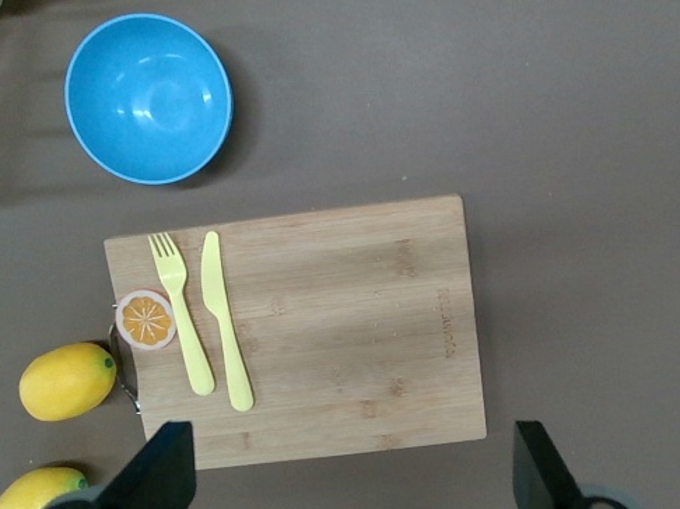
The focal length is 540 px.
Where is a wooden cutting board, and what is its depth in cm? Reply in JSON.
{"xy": [315, 322], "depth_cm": 50.6}
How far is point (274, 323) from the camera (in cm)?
50.6
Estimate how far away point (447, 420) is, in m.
0.520
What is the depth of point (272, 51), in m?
0.481
